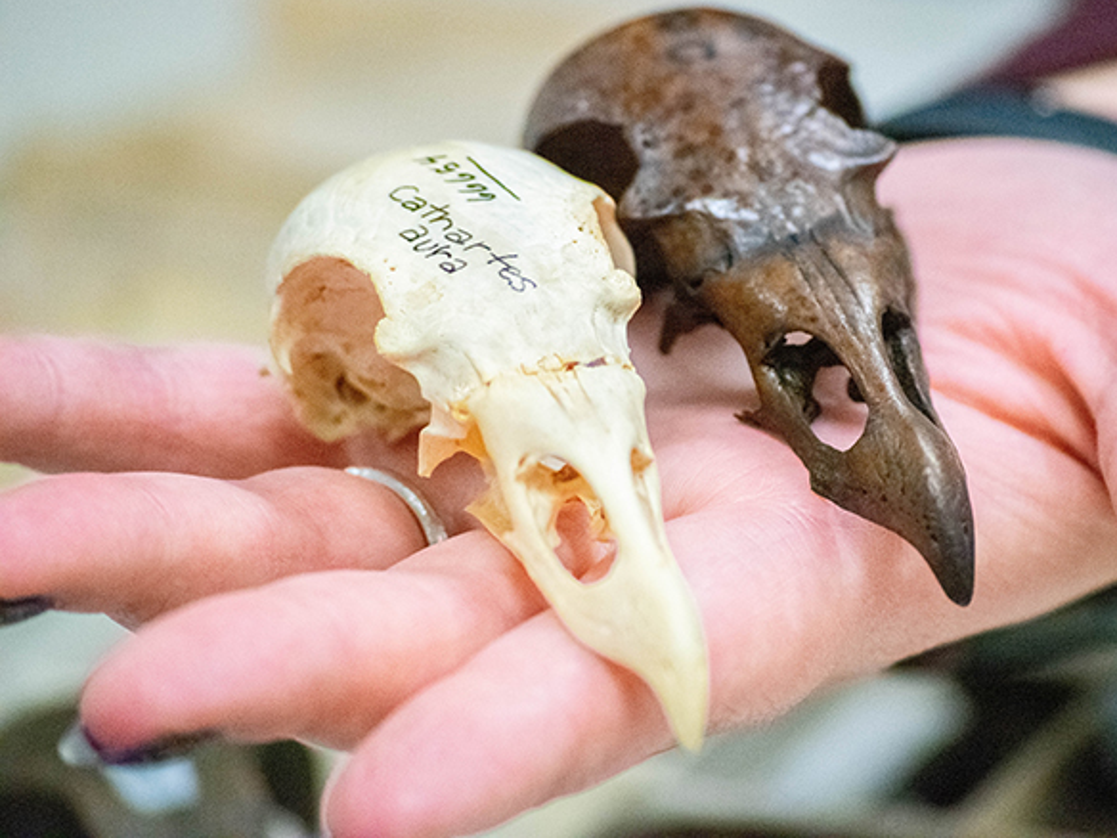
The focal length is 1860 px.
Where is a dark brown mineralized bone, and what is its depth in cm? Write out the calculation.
Position in the image: (771, 245)
Endpoints: (634, 22), (966, 601)
Apparent size = sqrt((966 - 634)^2 + (601 - 22)^2) = 667 px
True size: about 8.7 cm
Distance from the camera = focal length * true size / apparent size = 1860 * 8.7 / 667 = 24.3 cm
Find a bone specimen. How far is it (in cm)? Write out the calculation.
Position in the image: (500, 377)
Endpoints: (356, 165), (700, 739)
Apparent size = sqrt((700 - 356)^2 + (739 - 165)^2) = 669 px
True size: about 7.8 cm
Distance from the camera = focal length * true size / apparent size = 1860 * 7.8 / 669 = 21.7 cm
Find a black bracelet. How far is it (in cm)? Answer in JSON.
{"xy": [1108, 140], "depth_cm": 29.5}
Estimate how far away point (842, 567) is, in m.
0.214
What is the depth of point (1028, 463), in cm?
23.3
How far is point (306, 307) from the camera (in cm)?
23.3
